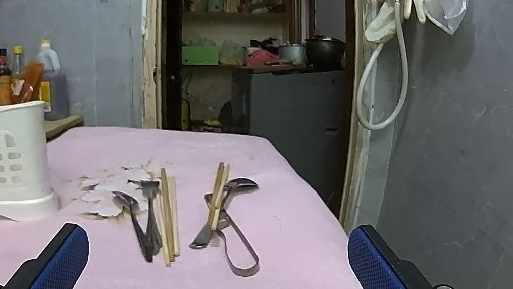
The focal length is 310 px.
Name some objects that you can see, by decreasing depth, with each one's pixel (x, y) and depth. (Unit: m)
black cooking pot: [327, 53], 1.343 m
sauce bottle: [18, 68], 0.886 m
clear plastic jug: [53, 92], 0.848 m
metal tongs: [242, 185], 0.383 m
metal spoon: [234, 187], 0.376 m
metal spoon: [126, 201], 0.352 m
wooden chopstick: [168, 235], 0.289 m

